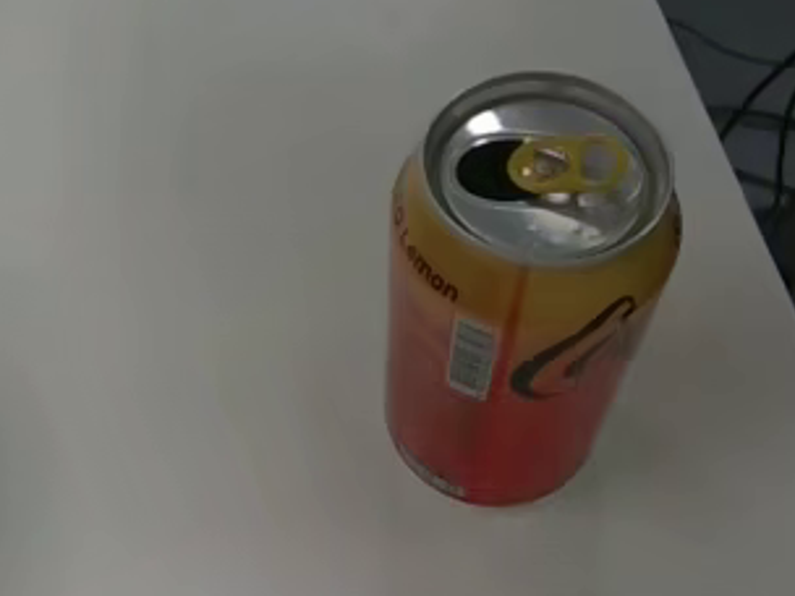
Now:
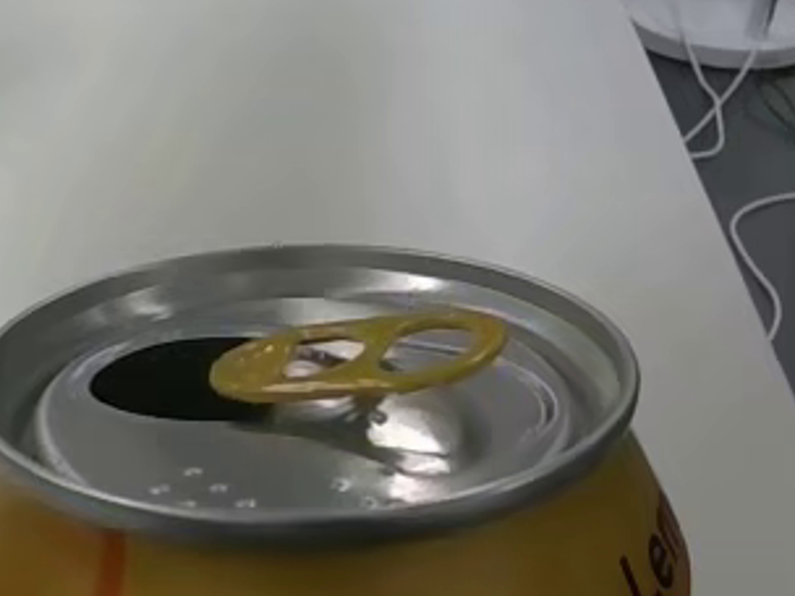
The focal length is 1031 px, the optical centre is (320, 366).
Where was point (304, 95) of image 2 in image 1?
out of view
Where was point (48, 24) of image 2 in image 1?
out of view
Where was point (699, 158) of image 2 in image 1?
out of view
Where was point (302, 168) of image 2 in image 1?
out of view
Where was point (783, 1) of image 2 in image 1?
out of view
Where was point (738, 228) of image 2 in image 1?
out of view
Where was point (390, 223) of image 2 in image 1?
out of view
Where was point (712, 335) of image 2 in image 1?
out of view
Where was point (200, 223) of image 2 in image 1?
out of view
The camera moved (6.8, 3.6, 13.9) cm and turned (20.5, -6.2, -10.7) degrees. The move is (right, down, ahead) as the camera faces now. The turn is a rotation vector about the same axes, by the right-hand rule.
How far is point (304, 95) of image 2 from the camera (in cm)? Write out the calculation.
In image 1: out of view, so can't triangulate
Estimated depth ≈ 42.7 cm
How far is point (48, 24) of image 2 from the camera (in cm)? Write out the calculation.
In image 1: out of view, so can't triangulate
Estimated depth ≈ 48.1 cm
